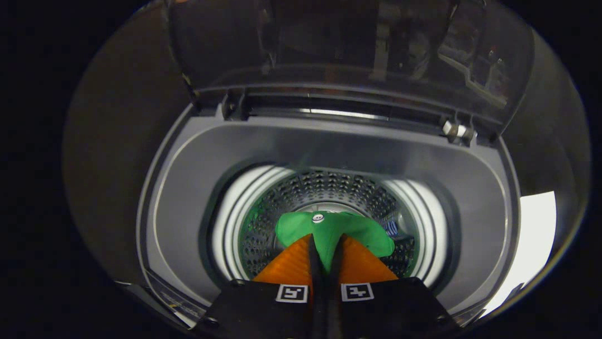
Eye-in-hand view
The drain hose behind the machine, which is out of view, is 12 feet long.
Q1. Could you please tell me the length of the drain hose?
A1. 12 feet

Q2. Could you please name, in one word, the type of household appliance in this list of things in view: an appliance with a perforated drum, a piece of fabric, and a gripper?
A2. Washer

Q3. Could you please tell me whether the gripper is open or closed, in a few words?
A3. Mostly closed, on the fabric

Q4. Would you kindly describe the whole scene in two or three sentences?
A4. A gripper with orange fingertips and black-and-white square markers is holding a green piece of fabric over a top-loading washing machine. The machine's lid is raised, and its perforated metal drum is visible inside a grey top panel. The surroundings are mostly dark.

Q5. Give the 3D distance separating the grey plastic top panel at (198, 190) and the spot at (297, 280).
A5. 154 millimeters

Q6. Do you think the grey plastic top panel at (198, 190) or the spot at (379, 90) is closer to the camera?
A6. the spot at (379, 90)

